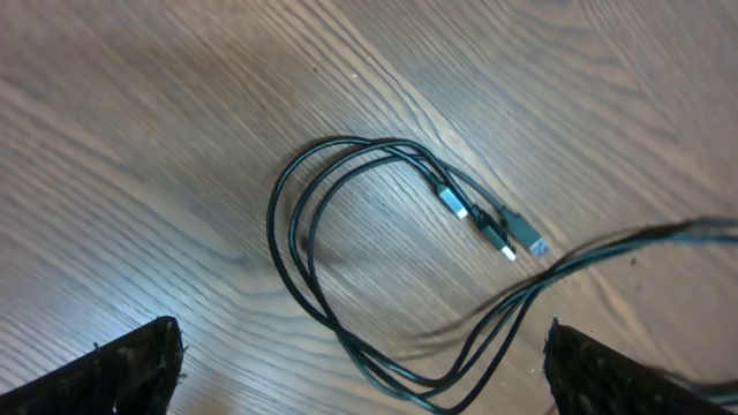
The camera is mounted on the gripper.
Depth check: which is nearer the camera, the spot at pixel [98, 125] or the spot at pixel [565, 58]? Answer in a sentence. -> Pretty sure it's the spot at pixel [98, 125].
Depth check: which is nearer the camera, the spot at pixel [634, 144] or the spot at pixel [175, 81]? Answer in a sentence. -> Pretty sure it's the spot at pixel [175, 81].
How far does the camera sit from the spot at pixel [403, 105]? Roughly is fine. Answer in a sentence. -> The depth is 0.26 m.
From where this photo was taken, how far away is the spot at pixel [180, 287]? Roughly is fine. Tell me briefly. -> Maybe 0.25 m.
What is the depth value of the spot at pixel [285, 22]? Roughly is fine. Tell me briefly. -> 0.24 m.
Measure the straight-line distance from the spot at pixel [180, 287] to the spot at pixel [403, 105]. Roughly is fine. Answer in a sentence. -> The distance is about 0.20 m.
